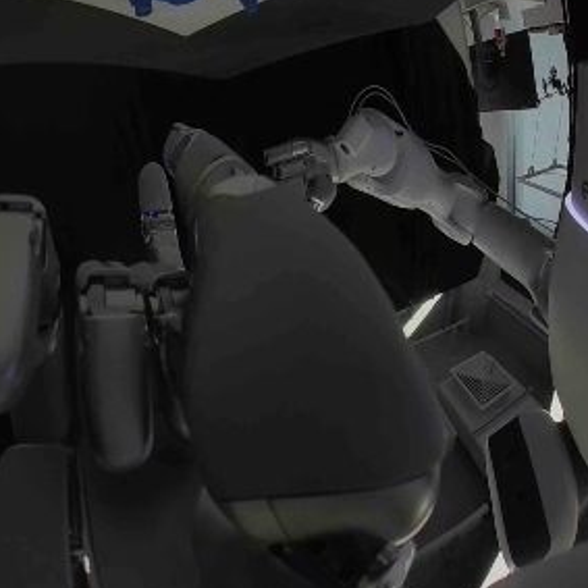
I want to know how far the point at [277, 32] is from the camera.
Answer:
427 mm
How far away does the point at [194, 32] sit from the point where this was shot?
Answer:
302 mm
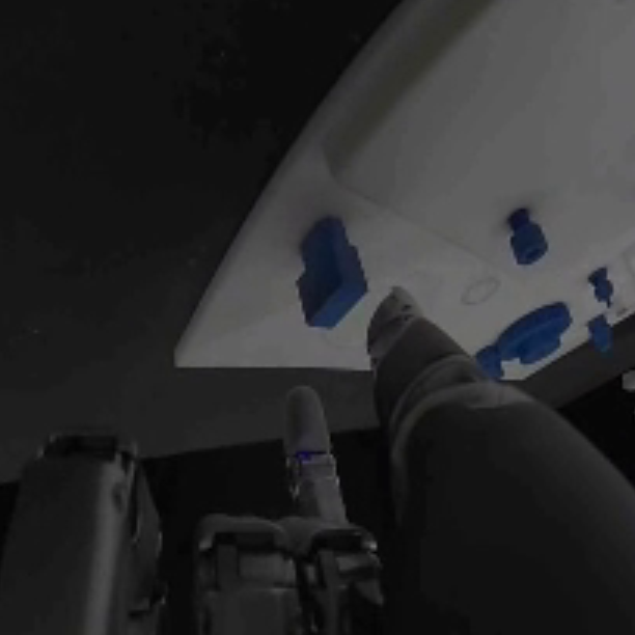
I want to know how far the point at [182, 325] is from the camera.
Answer:
184 mm
How far away does the point at [113, 347] sit from the point where this was shot?
Answer:
177 mm
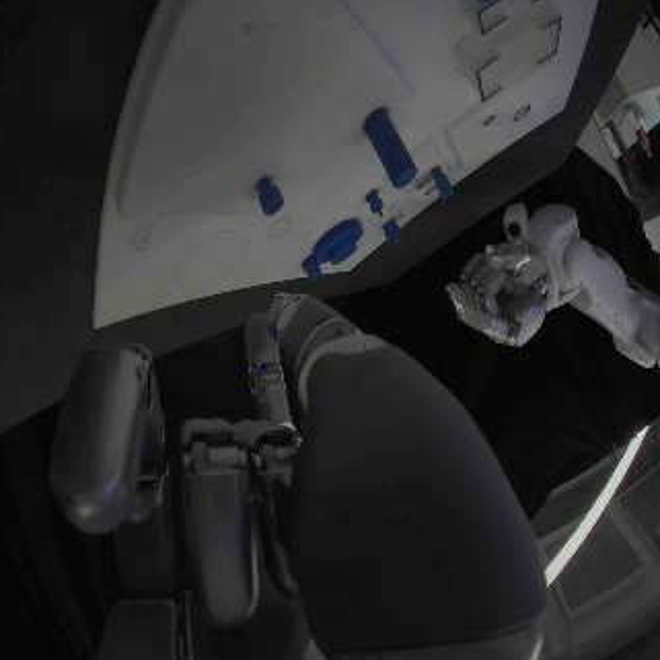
I want to know how far the point at [451, 126] is from the camera.
Answer:
216 mm
How far away does the point at [245, 241] sit from the point where this was shot?
Answer:
222 mm
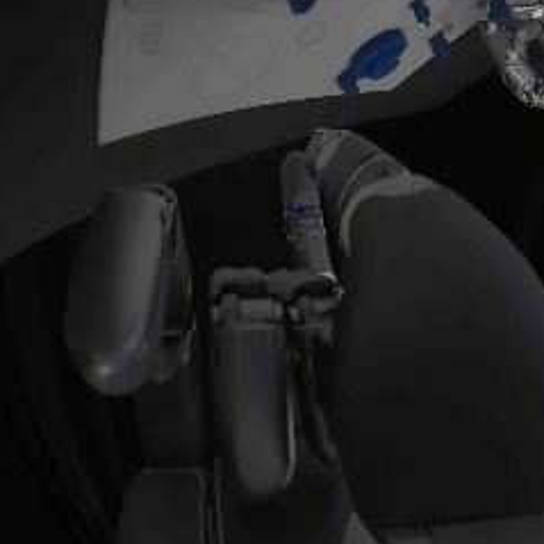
I want to know how far the point at [319, 62] is from the camera.
Answer:
246 mm
How far away does the point at [217, 135] sit from the point where this was shot?
Answer:
297 mm
